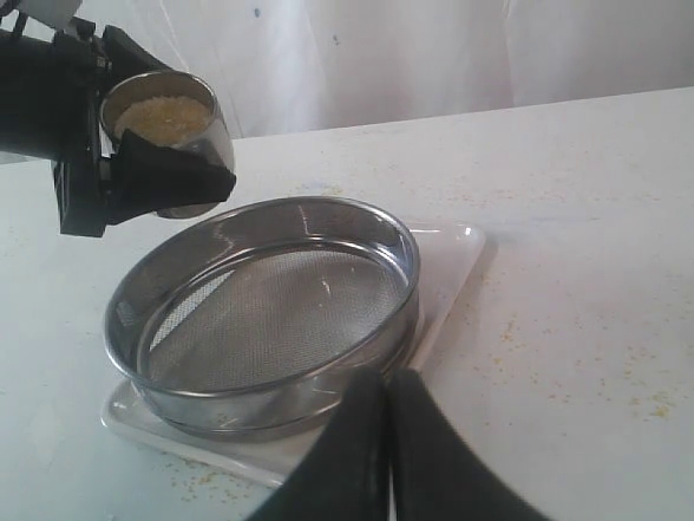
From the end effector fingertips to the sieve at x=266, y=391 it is 19.2 centimetres.
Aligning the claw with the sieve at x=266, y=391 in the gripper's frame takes 5.6 centimetres to the left and 9.5 centimetres down.
